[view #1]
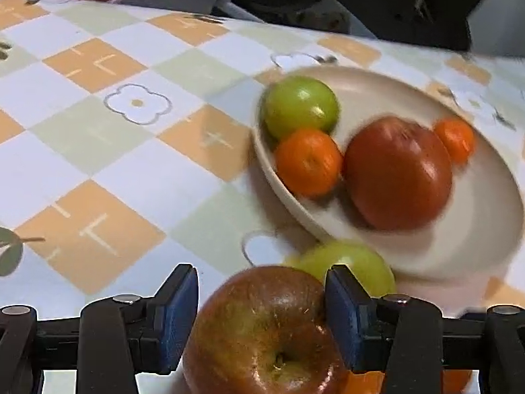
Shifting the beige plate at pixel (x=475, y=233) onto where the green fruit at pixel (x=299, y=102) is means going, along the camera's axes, 12.0 cm left, 8.3 cm up and 1.2 cm back.
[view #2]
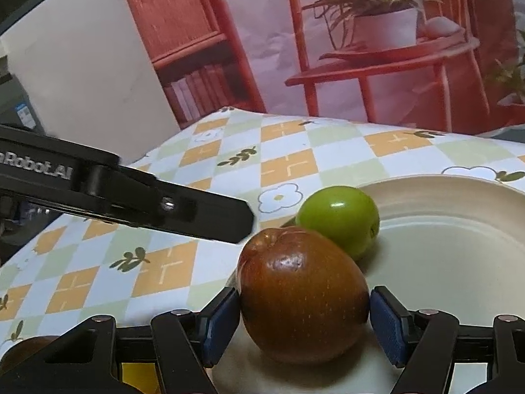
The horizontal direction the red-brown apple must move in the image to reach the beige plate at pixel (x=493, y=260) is right.
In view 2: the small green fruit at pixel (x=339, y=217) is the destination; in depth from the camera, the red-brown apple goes farther
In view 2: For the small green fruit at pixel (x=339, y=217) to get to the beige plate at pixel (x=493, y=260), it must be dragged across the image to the right.
